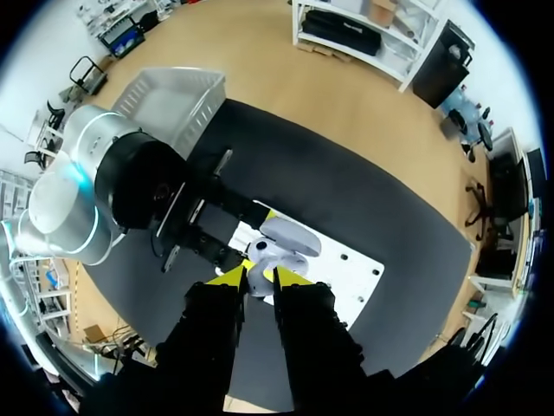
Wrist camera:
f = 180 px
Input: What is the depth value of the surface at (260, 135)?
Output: 36.5 centimetres.
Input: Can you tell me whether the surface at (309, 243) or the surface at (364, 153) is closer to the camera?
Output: The surface at (309, 243).
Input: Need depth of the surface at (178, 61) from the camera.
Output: 141.1 centimetres.
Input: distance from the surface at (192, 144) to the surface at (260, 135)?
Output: 14.8 centimetres.
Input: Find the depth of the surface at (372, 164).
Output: 33.7 centimetres.
